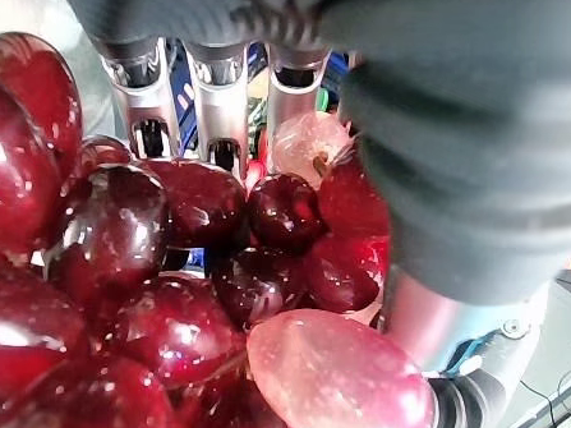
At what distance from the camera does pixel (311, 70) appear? Close to 134 millimetres.
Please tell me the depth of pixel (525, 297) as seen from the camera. About 74 millimetres.
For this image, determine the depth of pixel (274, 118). Close to 154 millimetres.
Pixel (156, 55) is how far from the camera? Roughly 118 millimetres.
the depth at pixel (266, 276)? It's roughly 88 millimetres from the lens.
